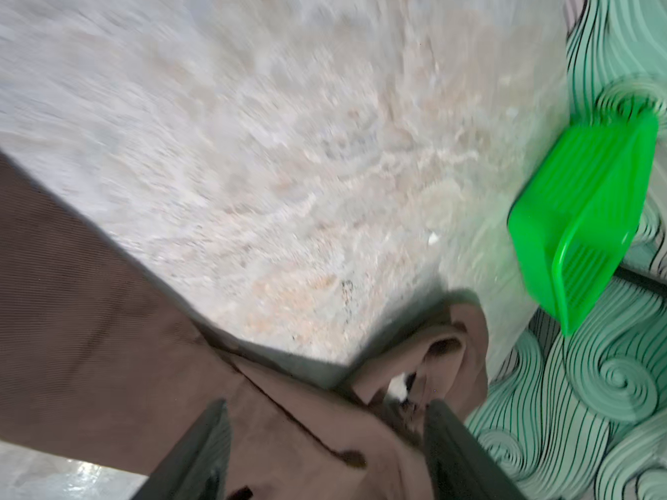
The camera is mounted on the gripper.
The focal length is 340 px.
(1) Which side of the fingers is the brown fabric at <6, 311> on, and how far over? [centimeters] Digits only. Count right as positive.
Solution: -17.0
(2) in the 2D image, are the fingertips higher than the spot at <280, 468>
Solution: yes
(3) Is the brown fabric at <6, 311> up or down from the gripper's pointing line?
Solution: down
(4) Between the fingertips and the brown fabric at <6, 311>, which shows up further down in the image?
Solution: the fingertips
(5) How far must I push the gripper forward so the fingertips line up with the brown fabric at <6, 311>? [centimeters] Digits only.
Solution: 8.2
